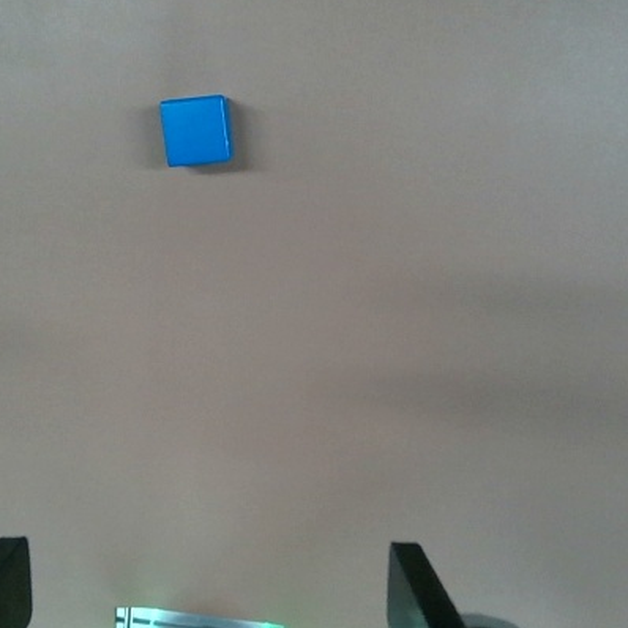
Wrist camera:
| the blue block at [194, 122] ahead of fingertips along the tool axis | 326 mm |
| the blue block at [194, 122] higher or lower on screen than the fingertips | higher |
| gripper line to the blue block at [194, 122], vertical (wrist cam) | 185 mm up |
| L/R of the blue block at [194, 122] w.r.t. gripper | left |
